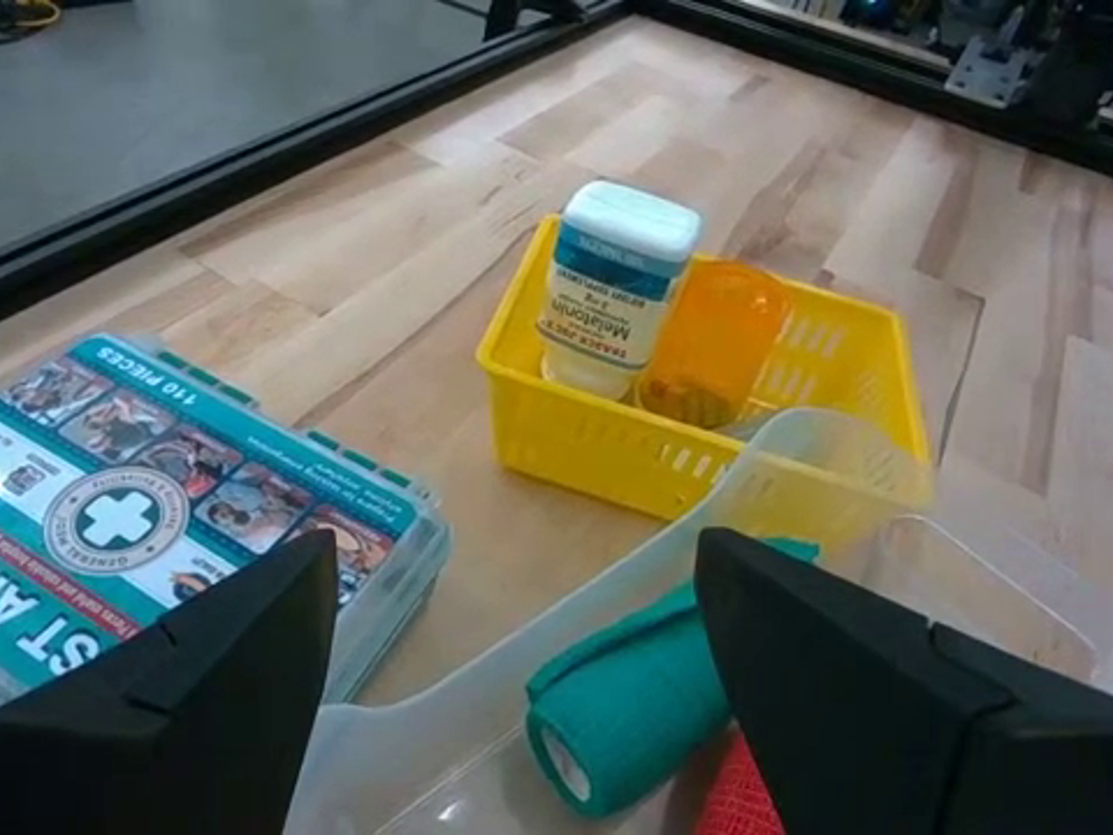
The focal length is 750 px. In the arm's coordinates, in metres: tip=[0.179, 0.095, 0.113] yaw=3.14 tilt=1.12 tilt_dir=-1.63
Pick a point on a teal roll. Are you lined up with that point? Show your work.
Teal roll: pixel (629, 706)
Going straight down, the gripper lands at: (442, 825)
Gap right in the picture ~ 0.047 m
Gap up in the picture ~ 0.023 m
Picture right, in the arm's axes = (cos(yaw), sin(yaw)) = (cos(3.14), sin(3.14)) = (-1.000, 0.002)
Picture up, in the arm's axes = (-sin(yaw), cos(yaw)) = (-0.002, -1.000)
Move = gap right * picture right + gap up * picture up = 0.047 * (-1.000, 0.002) + 0.023 * (-0.002, -1.000) = (-0.047, -0.023) m
Goal = tip + move = (0.179, 0.095) + (-0.047, -0.023) = (0.132, 0.072) m
Length of the move = sqrt((-0.047)**2 + (-0.023)**2) = 0.052 m
Lined up (within 0.02 m)? 0.052 >= 0.02, so no
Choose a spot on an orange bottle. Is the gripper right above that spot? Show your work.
Orange bottle: pixel (722, 325)
Going straight down, the gripper lands at: (442, 825)
Gap right in the picture ~ 0.106 m
Gap up in the picture ~ 0.172 m
Picture right, in the arm's axes = (cos(yaw), sin(yaw)) = (cos(3.14), sin(3.14)) = (-1.000, 0.002)
Picture up, in the arm's axes = (-sin(yaw), cos(yaw)) = (-0.002, -1.000)
Move = gap right * picture right + gap up * picture up = 0.106 * (-1.000, 0.002) + 0.172 * (-0.002, -1.000) = (-0.106, -0.172) m
Goal = tip + move = (0.179, 0.095) + (-0.106, -0.172) = (0.073, -0.077) m
Length of the move = sqrt((-0.106)**2 + (-0.172)**2) = 0.202 m
Lined up (within 0.02 m)? 0.202 >= 0.02, so no
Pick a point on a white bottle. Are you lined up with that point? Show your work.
White bottle: pixel (629, 233)
Going straight down, the gripper lands at: (442, 825)
Gap right in the picture ~ 0.057 m
Gap up in the picture ~ 0.169 m
Picture right, in the arm's axes = (cos(yaw), sin(yaw)) = (cos(3.14), sin(3.14)) = (-1.000, 0.002)
Picture up, in the arm's axes = (-sin(yaw), cos(yaw)) = (-0.002, -1.000)
Move = gap right * picture right + gap up * picture up = 0.057 * (-1.000, 0.002) + 0.169 * (-0.002, -1.000) = (-0.057, -0.169) m
Goal = tip + move = (0.179, 0.095) + (-0.057, -0.169) = (0.122, -0.074) m
Length of the move = sqrt((-0.057)**2 + (-0.169)**2) = 0.178 m
Lined up (within 0.02 m)? 0.178 >= 0.02, so no
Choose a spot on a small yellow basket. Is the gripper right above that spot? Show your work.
Small yellow basket: pixel (583, 441)
Going straight down, the gripper lands at: (442, 825)
Gap right in the picture ~ 0.046 m
Gap up in the picture ~ 0.116 m
Picture right, in the arm's axes = (cos(yaw), sin(yaw)) = (cos(3.14), sin(3.14)) = (-1.000, 0.002)
Picture up, in the arm's axes = (-sin(yaw), cos(yaw)) = (-0.002, -1.000)
Move = gap right * picture right + gap up * picture up = 0.046 * (-1.000, 0.002) + 0.116 * (-0.002, -1.000) = (-0.046, -0.116) m
Goal = tip + move = (0.179, 0.095) + (-0.046, -0.116) = (0.133, -0.021) m
Length of the move = sqrt((-0.046)**2 + (-0.116)**2) = 0.125 m
Lined up (within 0.02 m)? 0.125 >= 0.02, so no
